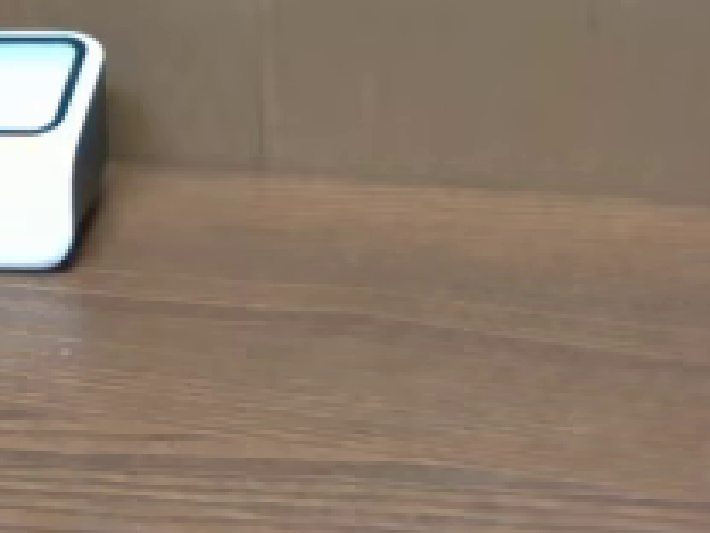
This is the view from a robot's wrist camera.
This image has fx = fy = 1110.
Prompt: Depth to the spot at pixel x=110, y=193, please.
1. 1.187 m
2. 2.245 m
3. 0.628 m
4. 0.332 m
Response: 3

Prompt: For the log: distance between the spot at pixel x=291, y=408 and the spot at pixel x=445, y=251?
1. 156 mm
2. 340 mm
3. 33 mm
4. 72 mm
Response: 1

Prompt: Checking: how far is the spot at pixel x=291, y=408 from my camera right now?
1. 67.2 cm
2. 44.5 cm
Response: 2

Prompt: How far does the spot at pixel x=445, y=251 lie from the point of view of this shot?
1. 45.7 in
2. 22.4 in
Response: 2

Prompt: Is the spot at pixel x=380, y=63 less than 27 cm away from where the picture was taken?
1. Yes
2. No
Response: 2

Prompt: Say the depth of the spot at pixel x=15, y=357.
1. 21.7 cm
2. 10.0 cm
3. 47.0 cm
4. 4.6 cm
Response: 3

